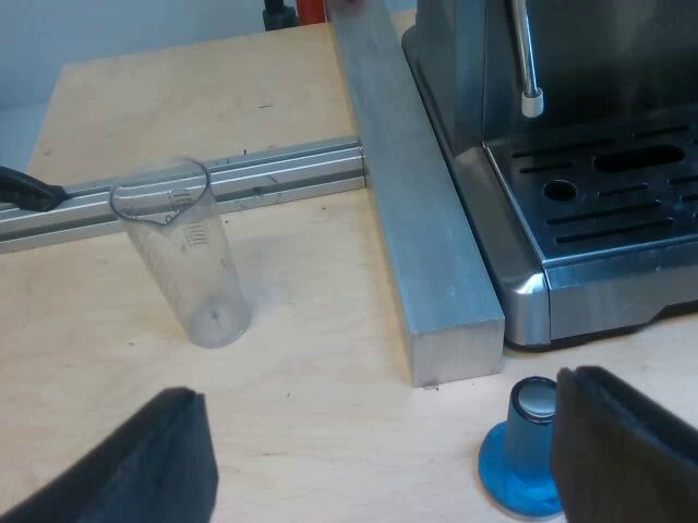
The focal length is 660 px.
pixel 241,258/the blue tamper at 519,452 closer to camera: blue tamper at 519,452
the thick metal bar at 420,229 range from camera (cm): 39.0
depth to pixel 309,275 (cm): 44.6
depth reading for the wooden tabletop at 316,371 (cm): 39.1
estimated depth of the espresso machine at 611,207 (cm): 37.9
